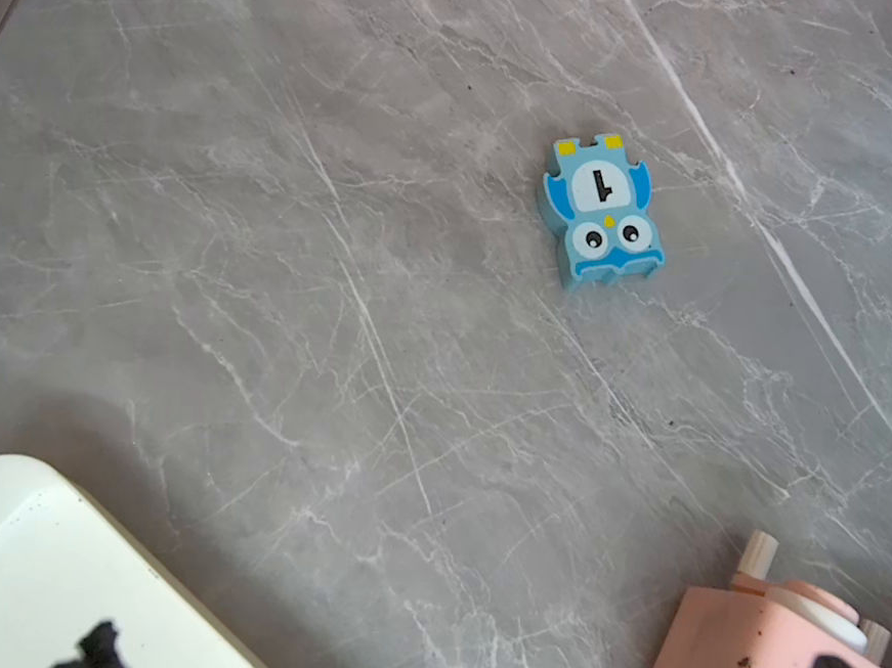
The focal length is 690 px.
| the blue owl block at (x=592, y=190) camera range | 339 millimeters |
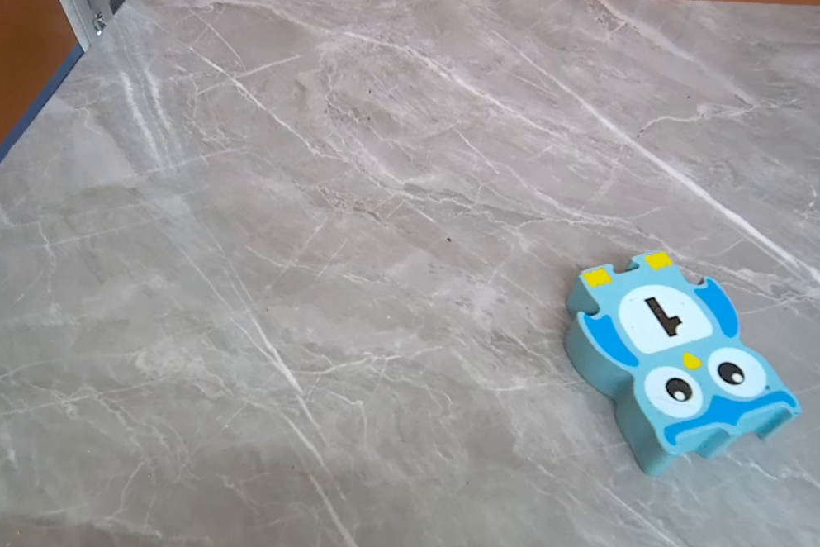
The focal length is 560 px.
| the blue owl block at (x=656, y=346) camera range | 187 millimeters |
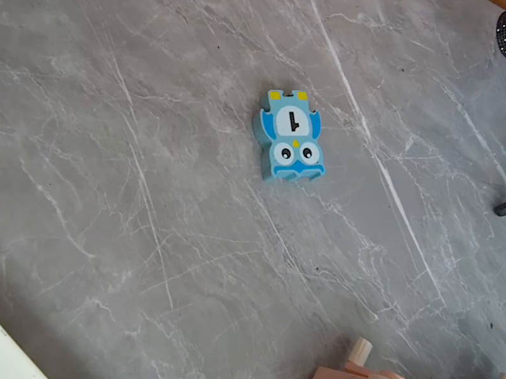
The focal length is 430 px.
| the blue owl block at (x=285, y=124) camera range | 350 millimeters |
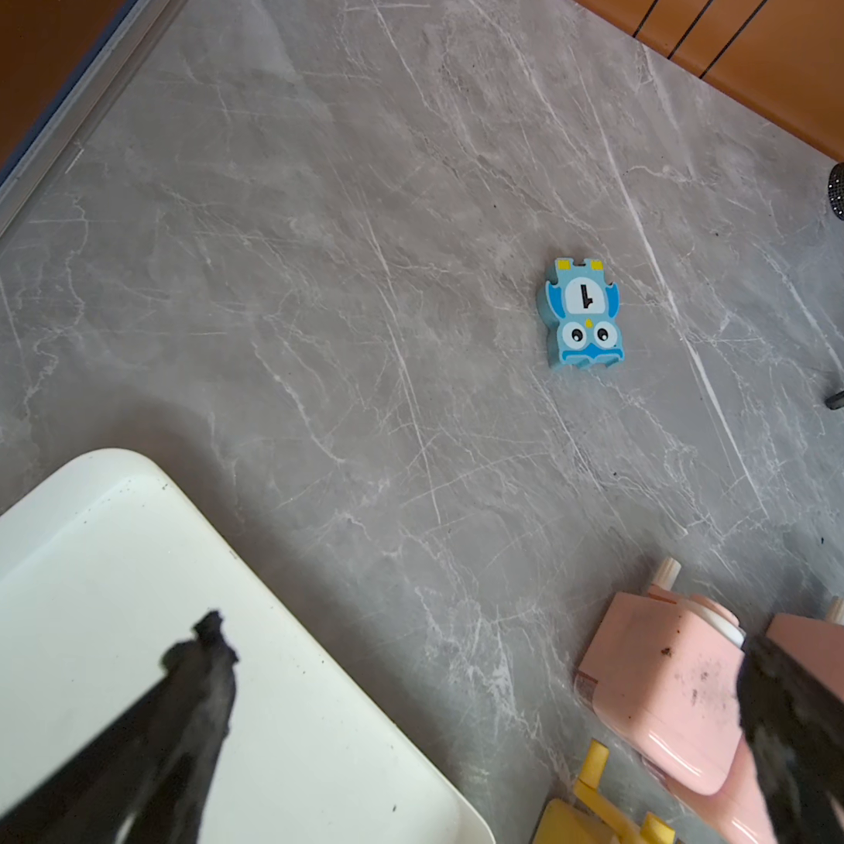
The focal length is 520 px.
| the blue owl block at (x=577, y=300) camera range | 349 millimeters |
